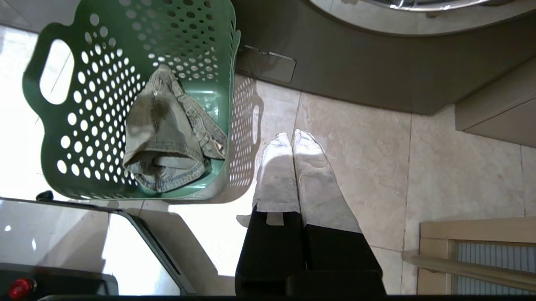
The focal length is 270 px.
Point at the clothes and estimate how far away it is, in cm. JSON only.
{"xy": [167, 137], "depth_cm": 56.9}
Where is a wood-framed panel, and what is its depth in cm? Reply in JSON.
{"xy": [482, 251], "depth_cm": 49.7}
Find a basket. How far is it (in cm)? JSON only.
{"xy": [96, 137], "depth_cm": 49.4}
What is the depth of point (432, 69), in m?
0.572
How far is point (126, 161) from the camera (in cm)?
55.0
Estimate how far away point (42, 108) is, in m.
0.377
